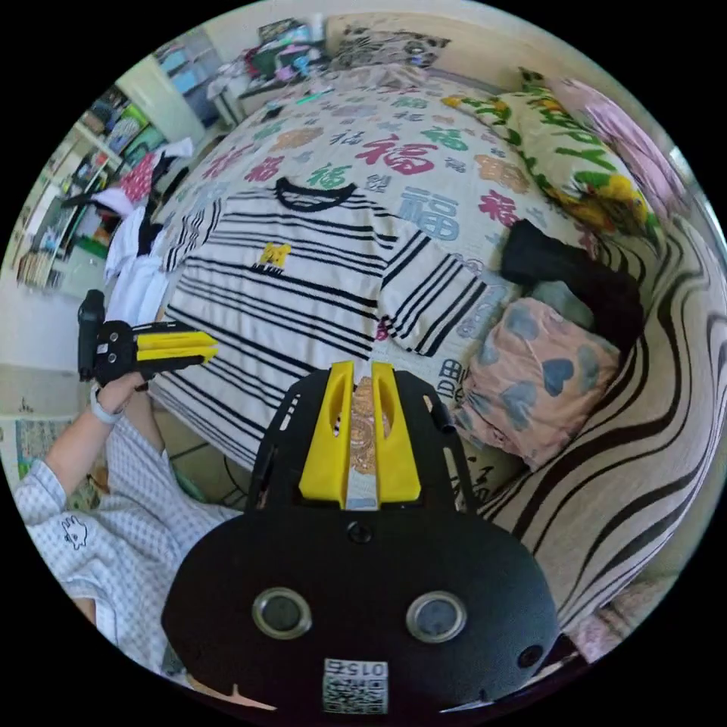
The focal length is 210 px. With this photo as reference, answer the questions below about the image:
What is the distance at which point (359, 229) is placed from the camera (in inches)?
13.00

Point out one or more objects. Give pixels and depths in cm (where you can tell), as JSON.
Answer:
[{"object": "zebra-striped cushion", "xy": [644, 469]}, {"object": "black garment", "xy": [560, 265]}, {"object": "pink heart-print cloth", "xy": [530, 371], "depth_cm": 22.8}]

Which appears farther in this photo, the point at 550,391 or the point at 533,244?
the point at 533,244

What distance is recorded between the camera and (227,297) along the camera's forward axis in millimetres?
345

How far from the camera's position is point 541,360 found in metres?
0.23

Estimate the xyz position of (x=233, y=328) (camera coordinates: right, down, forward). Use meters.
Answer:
(-0.228, -0.073, 0.339)

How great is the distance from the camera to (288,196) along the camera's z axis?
0.35m

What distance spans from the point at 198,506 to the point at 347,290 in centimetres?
50.8

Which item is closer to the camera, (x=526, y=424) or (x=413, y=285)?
(x=526, y=424)

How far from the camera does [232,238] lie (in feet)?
1.18

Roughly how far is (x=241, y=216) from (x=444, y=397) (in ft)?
1.84

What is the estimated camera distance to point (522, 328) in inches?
9.97

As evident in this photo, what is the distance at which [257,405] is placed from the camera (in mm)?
327

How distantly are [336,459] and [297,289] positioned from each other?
326 millimetres

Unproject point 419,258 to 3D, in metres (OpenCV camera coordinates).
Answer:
(0.099, -0.184, 0.320)

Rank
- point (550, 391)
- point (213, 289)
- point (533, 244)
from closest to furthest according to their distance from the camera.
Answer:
point (550, 391) < point (533, 244) < point (213, 289)

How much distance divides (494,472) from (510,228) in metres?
0.47

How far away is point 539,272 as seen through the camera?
0.26 m
